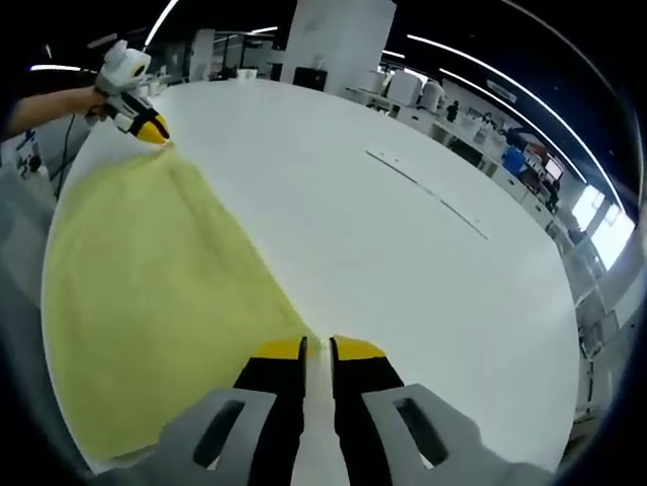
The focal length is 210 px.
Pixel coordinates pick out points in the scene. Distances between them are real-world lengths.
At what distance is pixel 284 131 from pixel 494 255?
1.485 ft

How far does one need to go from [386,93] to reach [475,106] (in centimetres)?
463.8

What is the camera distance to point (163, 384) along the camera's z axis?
0.260 ft

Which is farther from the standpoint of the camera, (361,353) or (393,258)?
(393,258)

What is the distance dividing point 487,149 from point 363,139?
6.561ft

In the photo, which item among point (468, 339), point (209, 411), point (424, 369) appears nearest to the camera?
point (209, 411)

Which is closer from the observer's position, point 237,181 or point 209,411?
point 209,411

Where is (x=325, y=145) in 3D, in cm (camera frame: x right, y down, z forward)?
(1.1, -18.4, 37.3)

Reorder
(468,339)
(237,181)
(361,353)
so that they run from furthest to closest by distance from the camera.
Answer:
(237,181)
(468,339)
(361,353)

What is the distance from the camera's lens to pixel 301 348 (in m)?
0.091

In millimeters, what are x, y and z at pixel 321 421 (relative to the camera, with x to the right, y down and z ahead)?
(2, 106, 95)

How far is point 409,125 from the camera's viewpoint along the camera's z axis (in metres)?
1.834

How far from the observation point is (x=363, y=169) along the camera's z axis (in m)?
0.332

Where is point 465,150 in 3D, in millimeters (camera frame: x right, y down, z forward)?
(1991, -1266, 2215)

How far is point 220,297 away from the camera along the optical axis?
0.132 m

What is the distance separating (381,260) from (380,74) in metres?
2.618

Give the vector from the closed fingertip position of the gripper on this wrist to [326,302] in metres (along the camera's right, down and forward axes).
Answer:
(-0.006, -0.011, 0.028)

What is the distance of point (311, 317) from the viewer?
145 mm

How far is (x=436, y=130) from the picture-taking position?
5.917ft

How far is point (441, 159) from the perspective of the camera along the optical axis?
546mm

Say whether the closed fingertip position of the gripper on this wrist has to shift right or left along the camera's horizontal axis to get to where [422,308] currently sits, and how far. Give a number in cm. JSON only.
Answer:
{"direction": "right", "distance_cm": 7.9}

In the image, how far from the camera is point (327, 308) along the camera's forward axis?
0.501 feet

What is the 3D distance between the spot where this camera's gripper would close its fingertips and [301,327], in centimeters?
2.4

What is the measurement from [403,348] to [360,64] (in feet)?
10.711

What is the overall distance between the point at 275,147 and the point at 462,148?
3007 millimetres

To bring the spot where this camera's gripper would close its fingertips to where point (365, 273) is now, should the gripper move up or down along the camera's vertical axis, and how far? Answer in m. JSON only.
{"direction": "up", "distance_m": 0.029}

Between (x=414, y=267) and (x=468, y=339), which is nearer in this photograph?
(x=468, y=339)
